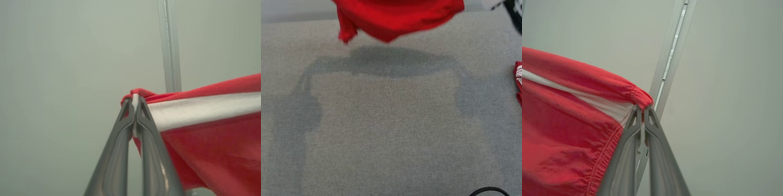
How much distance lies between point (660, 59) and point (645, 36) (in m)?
0.110

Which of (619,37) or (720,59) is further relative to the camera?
(619,37)

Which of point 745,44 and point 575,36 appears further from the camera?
point 575,36

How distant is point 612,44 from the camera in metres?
0.542

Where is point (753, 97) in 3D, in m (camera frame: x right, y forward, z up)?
(0.316, 0.445, 0.003)

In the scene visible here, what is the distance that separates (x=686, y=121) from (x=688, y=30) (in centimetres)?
31.6

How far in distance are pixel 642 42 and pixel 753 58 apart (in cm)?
37.1

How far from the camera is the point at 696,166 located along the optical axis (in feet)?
1.623

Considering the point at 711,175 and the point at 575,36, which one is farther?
the point at 575,36

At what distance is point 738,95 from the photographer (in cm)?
45.2

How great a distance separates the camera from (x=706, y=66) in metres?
0.462

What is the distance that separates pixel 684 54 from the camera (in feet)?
1.568

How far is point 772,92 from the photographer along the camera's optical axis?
0.435 meters

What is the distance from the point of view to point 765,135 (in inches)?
17.52

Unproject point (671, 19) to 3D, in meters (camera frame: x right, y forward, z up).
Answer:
(0.067, 0.484, 0.279)

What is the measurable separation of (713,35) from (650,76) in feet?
0.818

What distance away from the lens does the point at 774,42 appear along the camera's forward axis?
1.402ft

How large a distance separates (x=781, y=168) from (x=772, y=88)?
0.254 meters

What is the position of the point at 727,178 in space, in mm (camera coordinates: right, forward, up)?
(255, 478, -276)

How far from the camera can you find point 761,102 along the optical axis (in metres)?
0.442

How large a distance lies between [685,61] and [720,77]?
12.6 cm
